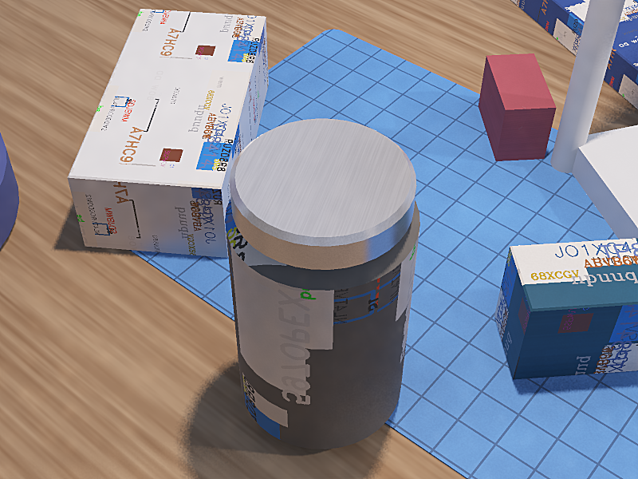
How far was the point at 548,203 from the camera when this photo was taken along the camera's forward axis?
1.571 feet

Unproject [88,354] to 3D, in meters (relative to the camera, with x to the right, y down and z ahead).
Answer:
(-0.103, 0.051, 0.412)

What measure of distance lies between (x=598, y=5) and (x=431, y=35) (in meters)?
0.17

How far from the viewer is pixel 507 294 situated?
40.1cm

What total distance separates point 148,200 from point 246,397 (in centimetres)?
10.8

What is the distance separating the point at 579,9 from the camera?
0.56 metres

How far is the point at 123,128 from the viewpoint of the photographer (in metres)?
0.45

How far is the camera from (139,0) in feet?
2.01

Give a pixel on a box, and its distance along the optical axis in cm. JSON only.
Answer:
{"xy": [171, 133], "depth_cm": 44.3}

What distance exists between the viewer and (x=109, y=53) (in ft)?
1.87

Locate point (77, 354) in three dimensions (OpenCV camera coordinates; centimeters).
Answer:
(-10.7, 5.1, 41.2)

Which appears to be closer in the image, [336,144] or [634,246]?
[336,144]

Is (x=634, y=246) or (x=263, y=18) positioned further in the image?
(x=263, y=18)

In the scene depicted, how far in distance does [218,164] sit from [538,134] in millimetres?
175

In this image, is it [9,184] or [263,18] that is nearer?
[9,184]

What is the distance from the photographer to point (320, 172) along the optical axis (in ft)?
1.02

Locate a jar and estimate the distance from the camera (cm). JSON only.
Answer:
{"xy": [321, 279], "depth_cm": 30.1}

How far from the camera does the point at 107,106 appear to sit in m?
0.46

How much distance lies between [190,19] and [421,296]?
0.20 metres
